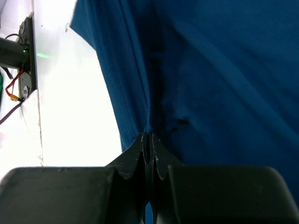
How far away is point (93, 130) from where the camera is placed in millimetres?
260

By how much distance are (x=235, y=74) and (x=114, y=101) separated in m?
0.101

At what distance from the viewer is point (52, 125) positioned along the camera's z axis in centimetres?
34.1

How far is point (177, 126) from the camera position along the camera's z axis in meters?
0.160

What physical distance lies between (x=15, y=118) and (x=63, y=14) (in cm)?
31.2

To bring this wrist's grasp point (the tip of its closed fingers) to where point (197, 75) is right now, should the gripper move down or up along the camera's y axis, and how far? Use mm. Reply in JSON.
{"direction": "up", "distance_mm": 51}

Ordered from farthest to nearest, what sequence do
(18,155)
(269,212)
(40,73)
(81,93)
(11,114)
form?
(11,114)
(18,155)
(40,73)
(81,93)
(269,212)

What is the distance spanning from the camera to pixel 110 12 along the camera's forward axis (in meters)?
0.171

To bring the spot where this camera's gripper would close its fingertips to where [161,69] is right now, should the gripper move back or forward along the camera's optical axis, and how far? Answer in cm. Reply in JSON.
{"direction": "forward", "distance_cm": 2.5}

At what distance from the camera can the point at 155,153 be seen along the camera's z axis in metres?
0.096

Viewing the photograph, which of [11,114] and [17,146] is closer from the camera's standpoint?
[17,146]

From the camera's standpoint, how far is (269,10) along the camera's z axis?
0.410 ft

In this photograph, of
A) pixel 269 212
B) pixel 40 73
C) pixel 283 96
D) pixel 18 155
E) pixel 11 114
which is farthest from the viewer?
pixel 11 114

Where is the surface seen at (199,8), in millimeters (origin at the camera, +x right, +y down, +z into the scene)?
(45, -88, 157)

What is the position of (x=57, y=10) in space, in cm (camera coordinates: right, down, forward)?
(-17.8, -19.9, 36.0)

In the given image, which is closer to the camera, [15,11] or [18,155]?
[18,155]

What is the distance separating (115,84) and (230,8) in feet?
0.364

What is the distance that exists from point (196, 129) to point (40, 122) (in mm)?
347

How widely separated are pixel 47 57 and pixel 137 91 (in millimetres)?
299

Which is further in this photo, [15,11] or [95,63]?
[15,11]

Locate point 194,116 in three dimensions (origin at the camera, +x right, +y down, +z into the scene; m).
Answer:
(0.038, 0.004, 0.150)

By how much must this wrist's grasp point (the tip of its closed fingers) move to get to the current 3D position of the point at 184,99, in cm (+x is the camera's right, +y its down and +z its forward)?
(3.1, -3.1, 1.0)

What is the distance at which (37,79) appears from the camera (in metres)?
0.403

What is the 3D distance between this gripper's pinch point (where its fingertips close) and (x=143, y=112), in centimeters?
2.6

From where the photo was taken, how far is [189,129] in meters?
0.155

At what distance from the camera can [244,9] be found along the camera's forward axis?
0.134m

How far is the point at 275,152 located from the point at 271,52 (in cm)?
6.6
